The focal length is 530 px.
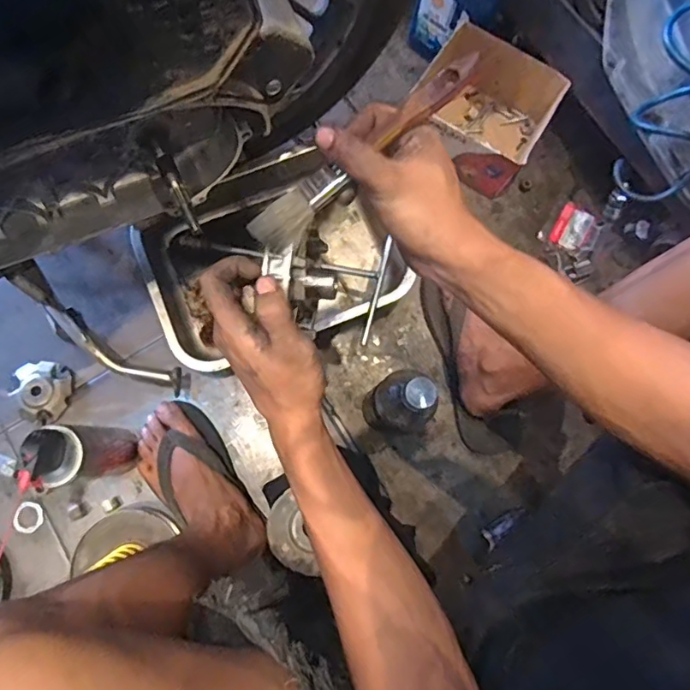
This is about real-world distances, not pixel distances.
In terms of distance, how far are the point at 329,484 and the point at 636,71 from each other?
2.183 feet

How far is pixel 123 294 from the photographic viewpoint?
0.803 m

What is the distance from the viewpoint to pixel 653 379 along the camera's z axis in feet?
1.202

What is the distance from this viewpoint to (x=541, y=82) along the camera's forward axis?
0.828 m

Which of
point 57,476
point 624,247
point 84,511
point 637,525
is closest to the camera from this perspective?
point 637,525

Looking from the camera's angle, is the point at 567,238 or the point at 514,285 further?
the point at 567,238

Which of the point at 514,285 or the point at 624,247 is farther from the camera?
the point at 624,247

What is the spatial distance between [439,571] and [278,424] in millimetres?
495

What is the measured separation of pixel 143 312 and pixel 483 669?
0.645 metres

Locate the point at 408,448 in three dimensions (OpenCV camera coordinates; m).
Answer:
(0.090, 0.147, 0.771)

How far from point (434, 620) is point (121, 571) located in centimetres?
24.3

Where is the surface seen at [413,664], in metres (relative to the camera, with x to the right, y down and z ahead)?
(0.046, 0.218, 0.374)

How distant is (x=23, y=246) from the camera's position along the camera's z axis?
569mm

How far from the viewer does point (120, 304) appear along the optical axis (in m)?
0.800

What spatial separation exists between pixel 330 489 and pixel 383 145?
245 mm

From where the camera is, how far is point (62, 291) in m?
0.766

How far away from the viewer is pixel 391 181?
0.346 meters

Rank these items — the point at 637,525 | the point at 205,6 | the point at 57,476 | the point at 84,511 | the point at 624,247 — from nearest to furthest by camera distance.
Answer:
the point at 205,6 → the point at 637,525 → the point at 57,476 → the point at 84,511 → the point at 624,247

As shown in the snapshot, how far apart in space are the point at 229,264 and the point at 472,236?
16.9 centimetres

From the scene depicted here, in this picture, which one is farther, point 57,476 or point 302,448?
point 57,476

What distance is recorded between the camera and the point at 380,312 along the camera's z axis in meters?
0.816

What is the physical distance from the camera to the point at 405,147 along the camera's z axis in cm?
36.3

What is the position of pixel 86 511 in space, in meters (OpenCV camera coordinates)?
(-0.363, 0.232, 0.728)
